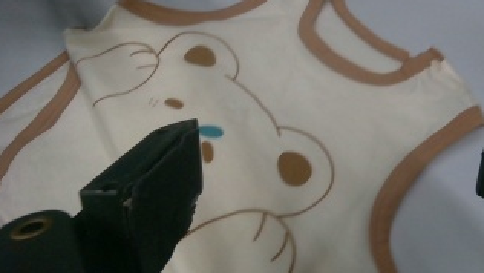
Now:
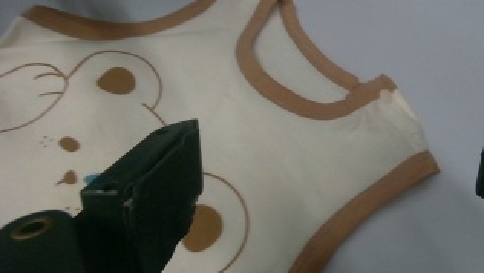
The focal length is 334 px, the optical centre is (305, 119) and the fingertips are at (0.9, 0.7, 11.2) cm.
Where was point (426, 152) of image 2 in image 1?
[477, 106]
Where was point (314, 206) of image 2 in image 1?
[387, 152]
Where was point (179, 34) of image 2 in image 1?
[247, 20]
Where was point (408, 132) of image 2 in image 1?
[458, 93]
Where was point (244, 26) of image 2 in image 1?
[302, 13]
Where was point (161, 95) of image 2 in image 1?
[239, 68]
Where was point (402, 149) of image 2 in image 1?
[455, 106]
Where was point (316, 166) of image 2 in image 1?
[383, 121]
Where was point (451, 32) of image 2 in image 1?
[482, 15]
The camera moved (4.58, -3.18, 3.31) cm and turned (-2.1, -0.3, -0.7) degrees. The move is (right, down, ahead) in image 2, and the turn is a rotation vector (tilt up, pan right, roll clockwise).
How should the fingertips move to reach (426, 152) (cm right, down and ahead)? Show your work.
Same point in image 1: (477, 106)
Lens distortion: small
Corrected for the turn = (477, 106) rotated by (2.1, 0.3, 0.7) degrees = (480, 96)
Parallax in y = 96 - 152 = -56 px
Pixels from centre = 96 - 119 = -23 px
Depth = (focal length * move down - pixels from centre * move ahead) / parallax = (334 * (-3.18) - (-23) * 3.31) / (-56) = (-1062.12 - (-76.13)) / (-56) = -985.99 / (-56) = 17.6 cm
Right of the camera = (x - centre x) * depth / focal length = (426 - 305) * 17.6 / 334 = 6.4 cm
Down from the camera = (y - centre y) * depth / focal length = (152 - 119) * 17.6 / 334 = 1.7 cm
From the fingertips = (right, down, depth) - fingertips = (6.4, 1.7, 17.6) - (0.9, 0.7, 11.2) = (5.5, 1.0, 6.4) cm
Between the fingers? no
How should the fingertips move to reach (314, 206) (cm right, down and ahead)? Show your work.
Same point in image 1: (387, 152)
Lens distortion: small
Corrected for the turn = (387, 152) rotated by (2.1, 0.3, 0.7) degrees = (388, 141)
Parallax in x = 388 - 314 = 74 px
Pixels from centre = 388 - 305 = 83 px
Depth = (focal length * move right - pixels from centre * move ahead) / parallax = (334 * 4.58 - 83 * 3.31) / 74 = (1529.72 - 274.73) / 74 = 1254.99 / 74 = 17.0 cm
Right of the camera = (x - centre x) * depth / focal length = (314 - 305) * 17.0 / 334 = 0.5 cm
Down from the camera = (y - centre y) * depth / focal length = (206 - 119) * 17.0 / 334 = 4.4 cm
From the fingertips = (right, down, depth) - fingertips = (0.5, 4.4, 17.0) - (0.9, 0.7, 11.2) = (-0.4, 3.7, 5.8) cm
Between the fingers? no
